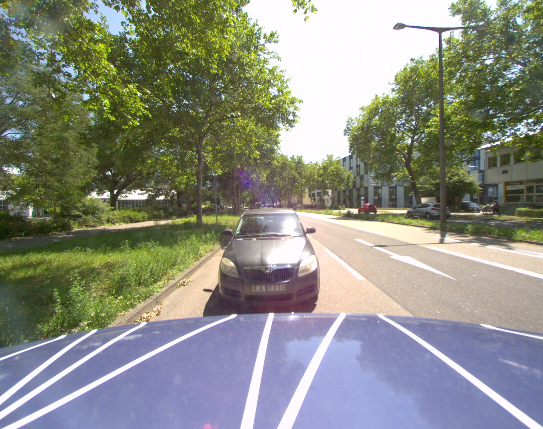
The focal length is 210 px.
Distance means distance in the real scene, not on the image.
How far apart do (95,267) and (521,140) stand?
25.3m

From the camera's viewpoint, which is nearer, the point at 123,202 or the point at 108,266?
the point at 108,266

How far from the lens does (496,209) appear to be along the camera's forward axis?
20.9 m

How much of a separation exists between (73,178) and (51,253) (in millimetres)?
11847

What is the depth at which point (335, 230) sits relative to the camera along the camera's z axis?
13.1 meters

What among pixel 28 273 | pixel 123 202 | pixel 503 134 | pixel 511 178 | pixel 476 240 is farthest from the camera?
pixel 123 202

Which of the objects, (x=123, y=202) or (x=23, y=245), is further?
(x=123, y=202)

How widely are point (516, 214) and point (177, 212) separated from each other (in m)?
36.9

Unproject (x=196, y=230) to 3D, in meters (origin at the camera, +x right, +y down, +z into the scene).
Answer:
(-4.53, 0.94, 12.83)

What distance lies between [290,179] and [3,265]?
48727mm

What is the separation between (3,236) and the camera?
9561 mm

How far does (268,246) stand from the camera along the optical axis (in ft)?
12.3

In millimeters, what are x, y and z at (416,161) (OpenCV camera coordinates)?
(18487, -6781, 26792)

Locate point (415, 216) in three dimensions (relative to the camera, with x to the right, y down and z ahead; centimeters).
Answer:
(1406, 11, 2064)

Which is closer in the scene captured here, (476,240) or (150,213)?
(476,240)

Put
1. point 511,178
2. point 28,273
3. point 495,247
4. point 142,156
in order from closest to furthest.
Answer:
point 28,273 < point 495,247 < point 142,156 < point 511,178

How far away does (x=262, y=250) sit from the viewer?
11.9 ft

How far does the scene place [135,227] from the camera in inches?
618

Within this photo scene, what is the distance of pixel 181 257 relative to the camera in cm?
607

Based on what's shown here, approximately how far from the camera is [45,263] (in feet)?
19.1

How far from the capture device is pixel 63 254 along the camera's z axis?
265 inches

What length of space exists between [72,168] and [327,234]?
48.7 ft

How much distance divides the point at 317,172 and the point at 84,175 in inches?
2188
